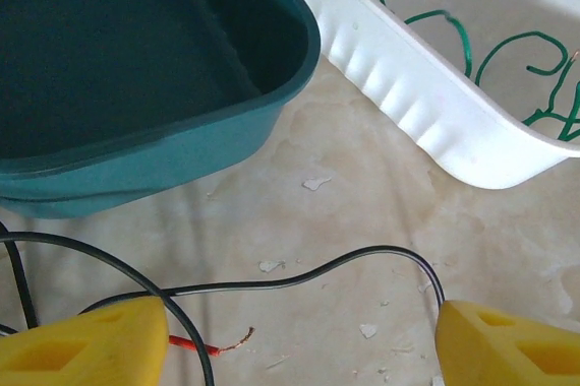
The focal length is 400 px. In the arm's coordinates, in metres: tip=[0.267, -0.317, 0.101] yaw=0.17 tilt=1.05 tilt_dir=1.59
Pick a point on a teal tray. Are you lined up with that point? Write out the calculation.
Teal tray: at (103, 40)
Where the gripper would land, going straight down: (245, 365)
Gap right in the picture ≈ -0.097 m
Gap up in the picture ≈ 0.164 m
Picture right, in the arm's axes = (cos(yaw), sin(yaw)) = (cos(0.17), sin(0.17)) = (0.986, 0.169)
Picture up, in the arm's axes = (-sin(yaw), cos(yaw)) = (-0.169, 0.986)
Move = gap right × picture right + gap up × picture up = -0.097 × (0.986, 0.169) + 0.164 × (-0.169, 0.986) = (-0.123, 0.145) m
New position = tip + move = (0.267, -0.317) + (-0.123, 0.145) = (0.144, -0.172) m
Length of the move = √((-0.123)² + 0.145²) = 0.190 m
Lined up (within 0.02 m)? 0.190 ≥ 0.02, so no
